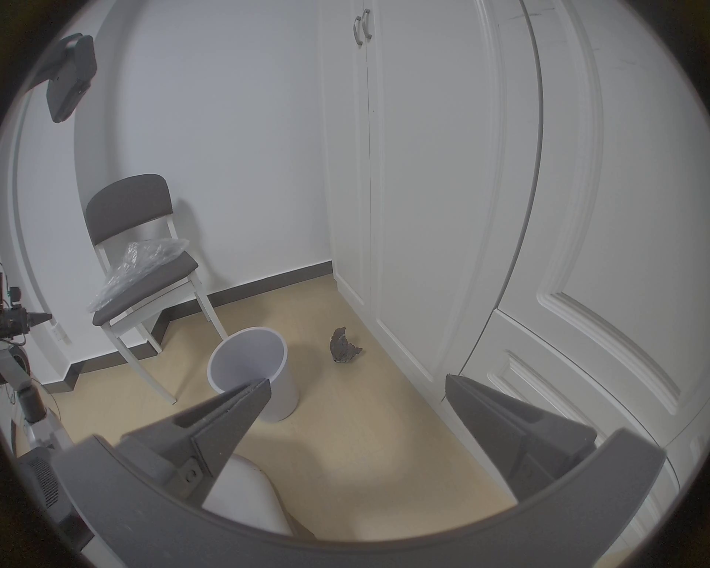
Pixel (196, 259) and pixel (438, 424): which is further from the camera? pixel (196, 259)
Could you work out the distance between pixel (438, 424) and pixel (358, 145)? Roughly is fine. 868 mm
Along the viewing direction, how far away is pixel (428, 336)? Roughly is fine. 452 mm
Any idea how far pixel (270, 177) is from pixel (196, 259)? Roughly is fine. 580 mm
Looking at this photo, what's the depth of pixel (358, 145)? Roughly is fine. 472 mm
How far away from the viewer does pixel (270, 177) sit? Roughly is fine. 834 mm
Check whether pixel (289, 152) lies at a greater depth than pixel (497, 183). yes
